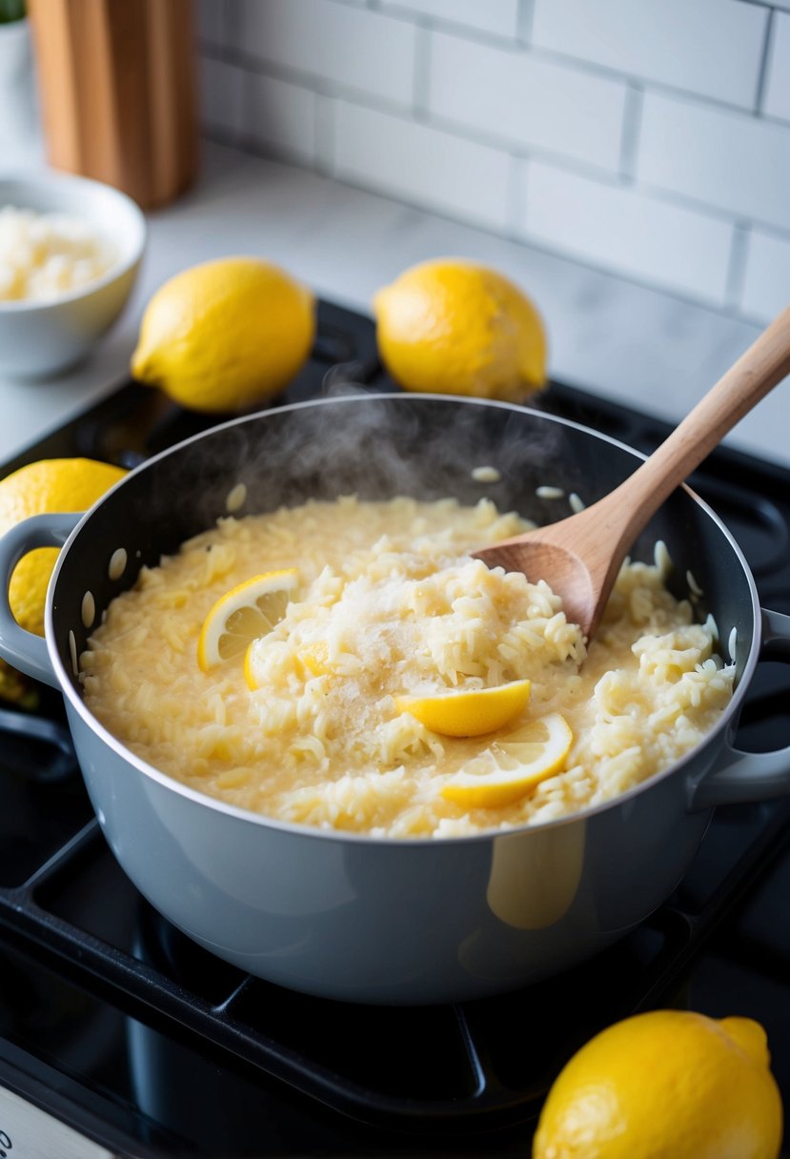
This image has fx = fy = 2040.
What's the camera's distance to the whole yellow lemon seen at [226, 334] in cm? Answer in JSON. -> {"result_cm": 97}
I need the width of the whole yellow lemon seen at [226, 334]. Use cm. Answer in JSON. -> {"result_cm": 7}
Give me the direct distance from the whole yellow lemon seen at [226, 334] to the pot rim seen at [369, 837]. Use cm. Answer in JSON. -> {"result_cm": 37}
